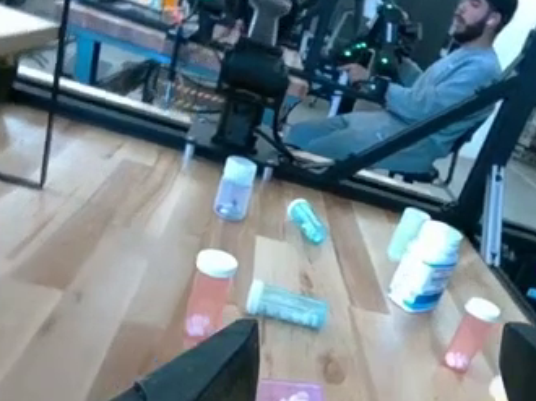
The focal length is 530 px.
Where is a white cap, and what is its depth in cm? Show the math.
Location: (215, 262)
Edge pixels: (198, 260), (236, 267)
Span in pixels = sqrt((236 - 198)**2 + (267 - 260)**2) = 39 px
Real span ~ 2.5 cm
Depth = focal length * real span / span in pixels = 530 * 2.5 / 39 = 34.0 cm
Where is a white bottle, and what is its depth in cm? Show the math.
Location: (427, 265)
Edge pixels: (405, 308), (447, 225)
Span in pixels = sqrt((447 - 405)**2 + (308 - 225)**2) = 93 px
Real span ~ 9.0 cm
Depth = focal length * real span / span in pixels = 530 * 9.0 / 93 = 51.3 cm
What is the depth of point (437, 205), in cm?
83.4
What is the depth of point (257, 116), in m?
0.713
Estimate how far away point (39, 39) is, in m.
0.392
